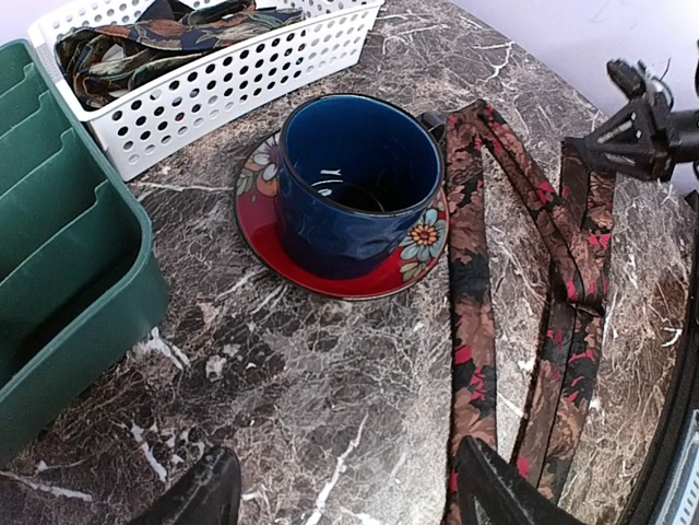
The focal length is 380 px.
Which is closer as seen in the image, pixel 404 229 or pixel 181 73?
pixel 404 229

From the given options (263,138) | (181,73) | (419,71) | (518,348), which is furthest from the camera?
(419,71)

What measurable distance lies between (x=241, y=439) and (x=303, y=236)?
0.125 m

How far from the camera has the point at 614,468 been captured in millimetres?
224

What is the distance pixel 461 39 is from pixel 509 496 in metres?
0.547

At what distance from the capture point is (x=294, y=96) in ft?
1.083

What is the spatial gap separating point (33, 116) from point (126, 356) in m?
0.187

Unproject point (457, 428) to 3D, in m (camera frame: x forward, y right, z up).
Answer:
(0.224, 0.077, -0.108)

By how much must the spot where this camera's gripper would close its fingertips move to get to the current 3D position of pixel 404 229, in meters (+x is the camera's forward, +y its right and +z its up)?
(0.101, 0.031, 0.072)

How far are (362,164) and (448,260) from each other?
9.9cm

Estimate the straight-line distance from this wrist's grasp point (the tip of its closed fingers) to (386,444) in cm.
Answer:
13.8

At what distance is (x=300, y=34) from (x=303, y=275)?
0.656 feet

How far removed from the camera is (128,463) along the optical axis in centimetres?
18.1

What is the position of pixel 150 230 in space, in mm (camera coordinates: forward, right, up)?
(158, -88, 16)

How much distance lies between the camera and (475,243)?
0.916 ft

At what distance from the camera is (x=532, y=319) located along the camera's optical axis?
0.271 metres

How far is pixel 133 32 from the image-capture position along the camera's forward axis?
254 millimetres

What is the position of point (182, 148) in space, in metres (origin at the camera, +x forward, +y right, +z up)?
(0.283, -0.131, 0.096)

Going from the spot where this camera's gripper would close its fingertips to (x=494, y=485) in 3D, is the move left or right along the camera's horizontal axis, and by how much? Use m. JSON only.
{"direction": "right", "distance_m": 0.030}

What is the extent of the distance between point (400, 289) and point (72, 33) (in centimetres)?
35.8

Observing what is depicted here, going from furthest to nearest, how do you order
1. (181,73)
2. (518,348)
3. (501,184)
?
(501,184)
(518,348)
(181,73)

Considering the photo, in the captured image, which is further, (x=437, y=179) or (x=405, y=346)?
(x=405, y=346)

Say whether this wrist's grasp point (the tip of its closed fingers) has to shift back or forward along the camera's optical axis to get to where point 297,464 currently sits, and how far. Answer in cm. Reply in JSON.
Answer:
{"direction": "forward", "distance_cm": 10.9}

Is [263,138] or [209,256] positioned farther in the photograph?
[263,138]

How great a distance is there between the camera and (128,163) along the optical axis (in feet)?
0.800

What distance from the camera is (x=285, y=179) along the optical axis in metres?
0.183

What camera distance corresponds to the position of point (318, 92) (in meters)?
0.339
